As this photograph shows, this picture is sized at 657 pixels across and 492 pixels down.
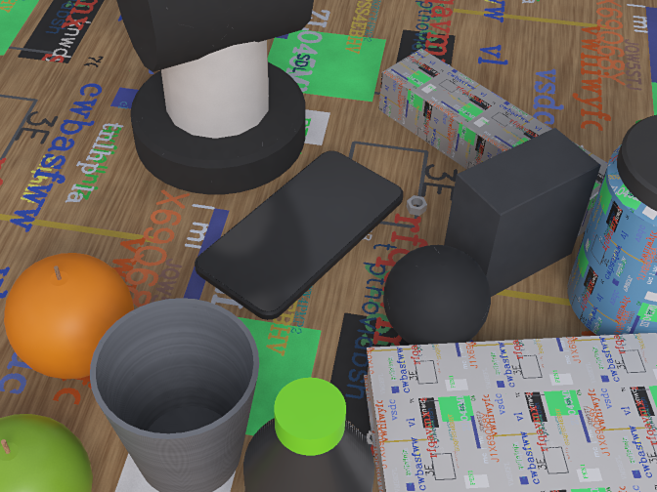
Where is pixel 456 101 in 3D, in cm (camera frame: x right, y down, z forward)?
(9.6, -10.9, 71.8)

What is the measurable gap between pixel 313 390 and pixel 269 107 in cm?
35.7

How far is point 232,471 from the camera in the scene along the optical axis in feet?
1.787

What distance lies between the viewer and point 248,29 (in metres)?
0.620

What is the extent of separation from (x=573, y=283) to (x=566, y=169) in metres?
0.078

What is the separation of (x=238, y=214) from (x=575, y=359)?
25.9 centimetres

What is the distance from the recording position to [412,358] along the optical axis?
1.878 ft

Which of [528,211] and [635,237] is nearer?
[635,237]

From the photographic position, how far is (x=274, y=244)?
2.165 feet

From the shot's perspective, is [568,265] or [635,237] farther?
[568,265]

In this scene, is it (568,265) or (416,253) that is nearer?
(416,253)

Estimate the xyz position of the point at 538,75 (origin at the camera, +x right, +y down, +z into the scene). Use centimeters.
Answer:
(17.5, -14.3, 80.3)

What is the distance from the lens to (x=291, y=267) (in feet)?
2.120

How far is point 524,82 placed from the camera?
0.797 metres

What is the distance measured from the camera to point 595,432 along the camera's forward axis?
1.780 ft

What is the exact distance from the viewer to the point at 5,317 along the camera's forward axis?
0.561m

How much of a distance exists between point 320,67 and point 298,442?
1.559 ft
